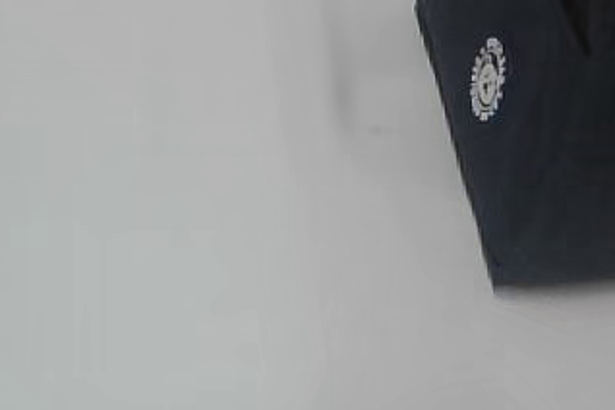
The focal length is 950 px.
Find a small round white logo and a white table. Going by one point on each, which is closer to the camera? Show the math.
Small round white logo: at (488, 80), depth ≈ 34.3 cm
White table: at (66, 225), depth ≈ 40.1 cm
Compare the depths: 34.3 < 40.1
Closer: small round white logo
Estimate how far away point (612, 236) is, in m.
0.329
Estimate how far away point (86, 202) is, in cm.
40.9
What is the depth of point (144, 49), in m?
0.472
